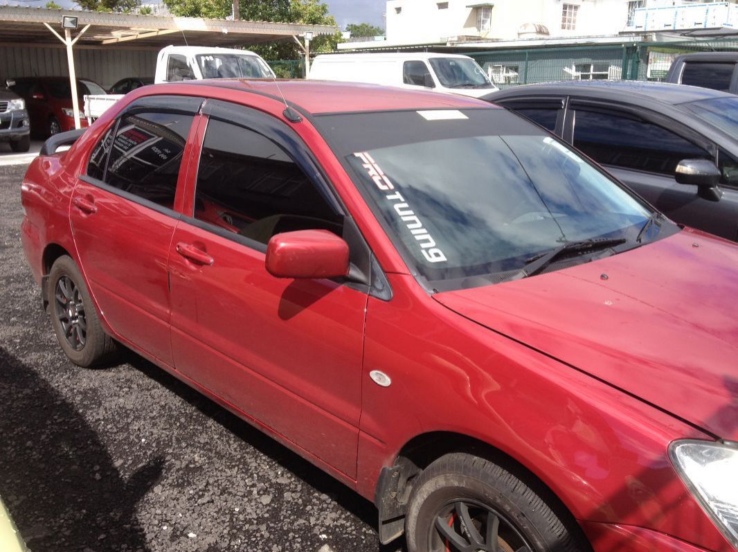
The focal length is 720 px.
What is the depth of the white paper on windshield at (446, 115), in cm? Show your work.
Endpoints: (420, 115), (465, 114)
Physical size: about 19.7 cm
Size in pixels = sqrt((465 - 420)^2 + (115 - 114)^2) = 45 px
Distance = focal length * physical size / size in pixels = 720 * 19.7 / 45 = 315.2 cm
